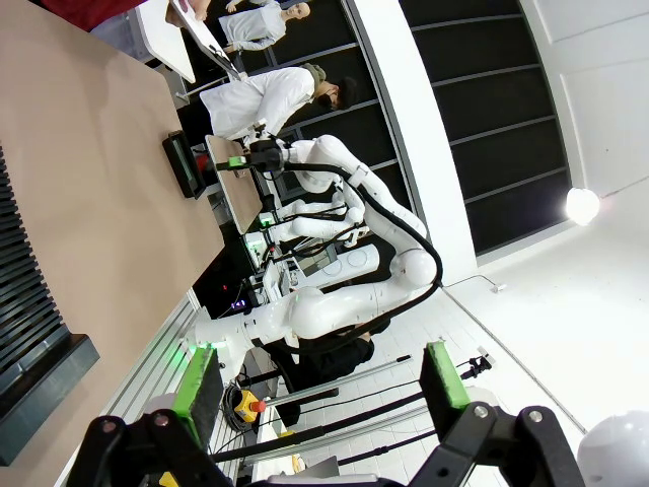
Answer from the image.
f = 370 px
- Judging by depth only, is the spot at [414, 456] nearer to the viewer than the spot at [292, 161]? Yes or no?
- no
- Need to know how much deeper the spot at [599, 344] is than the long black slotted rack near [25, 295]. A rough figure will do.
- approx. 2.6 metres
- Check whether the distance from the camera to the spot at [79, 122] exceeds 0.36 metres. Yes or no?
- yes
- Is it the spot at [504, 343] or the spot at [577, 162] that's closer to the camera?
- the spot at [504, 343]
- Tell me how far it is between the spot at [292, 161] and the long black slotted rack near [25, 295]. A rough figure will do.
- approx. 0.9 metres
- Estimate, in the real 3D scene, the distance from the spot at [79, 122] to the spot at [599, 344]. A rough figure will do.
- approx. 4.1 metres
